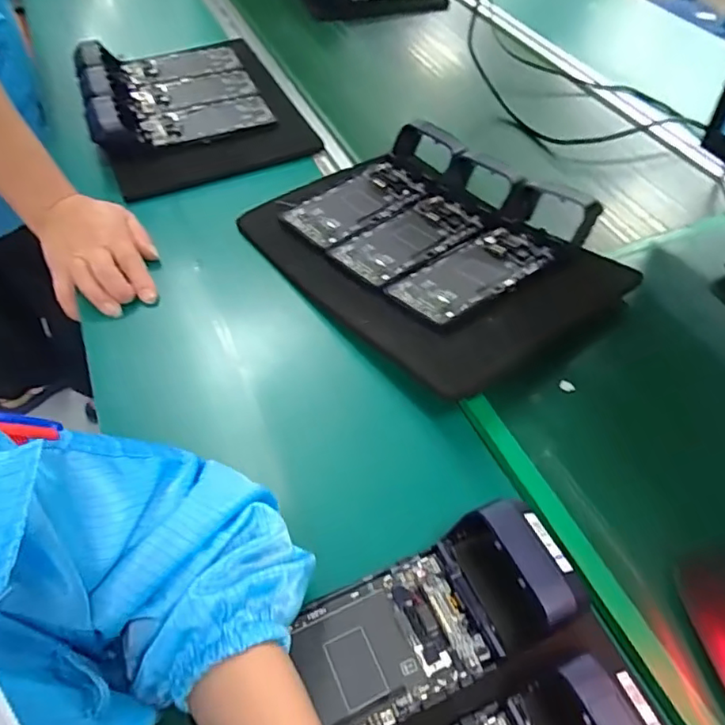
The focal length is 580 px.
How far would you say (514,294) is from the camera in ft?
1.672

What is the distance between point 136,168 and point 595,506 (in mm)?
611

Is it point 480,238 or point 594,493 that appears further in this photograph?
point 480,238

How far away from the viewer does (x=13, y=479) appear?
190mm

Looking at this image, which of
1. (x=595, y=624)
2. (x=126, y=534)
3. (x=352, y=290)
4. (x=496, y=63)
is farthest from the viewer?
(x=496, y=63)

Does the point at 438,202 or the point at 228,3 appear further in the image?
the point at 228,3

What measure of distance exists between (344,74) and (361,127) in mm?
162

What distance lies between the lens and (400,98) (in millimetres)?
1154

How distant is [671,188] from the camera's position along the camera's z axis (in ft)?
2.422

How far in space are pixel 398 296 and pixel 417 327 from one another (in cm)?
4.4

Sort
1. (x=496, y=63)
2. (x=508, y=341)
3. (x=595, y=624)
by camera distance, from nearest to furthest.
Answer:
(x=595, y=624) → (x=508, y=341) → (x=496, y=63)

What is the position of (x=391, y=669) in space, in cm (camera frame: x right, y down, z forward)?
(1.7, 18.0, 33.8)

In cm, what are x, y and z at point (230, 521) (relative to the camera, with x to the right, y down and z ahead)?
(-7.3, 8.8, 31.7)

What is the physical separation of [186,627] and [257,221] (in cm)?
43.7

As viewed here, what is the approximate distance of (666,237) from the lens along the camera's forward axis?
614mm

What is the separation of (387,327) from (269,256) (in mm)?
160

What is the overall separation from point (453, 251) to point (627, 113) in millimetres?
503

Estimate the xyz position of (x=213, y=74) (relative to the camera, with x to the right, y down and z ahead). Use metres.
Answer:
(-0.201, -0.390, 0.776)

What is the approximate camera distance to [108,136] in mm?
658

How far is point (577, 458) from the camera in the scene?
17.48 inches

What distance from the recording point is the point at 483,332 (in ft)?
1.578

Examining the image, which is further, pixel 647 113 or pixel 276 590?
pixel 647 113

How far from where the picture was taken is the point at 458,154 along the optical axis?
636mm
